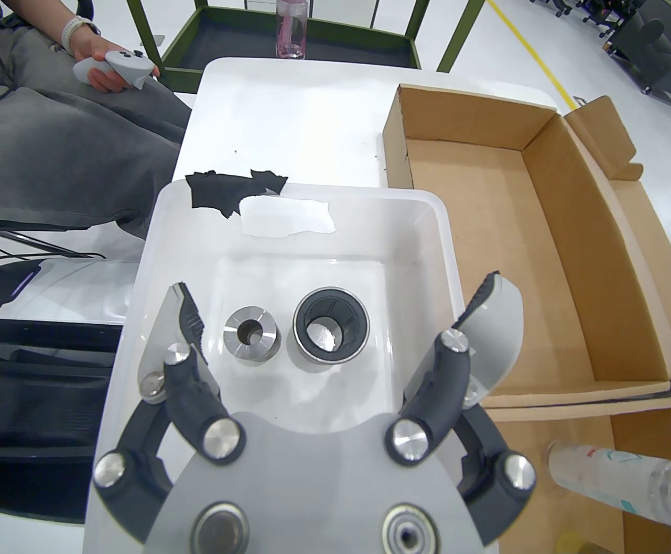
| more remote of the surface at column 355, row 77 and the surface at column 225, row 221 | surface at column 355, row 77 |
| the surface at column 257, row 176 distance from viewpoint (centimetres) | 17 |
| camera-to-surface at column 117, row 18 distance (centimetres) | 146 |
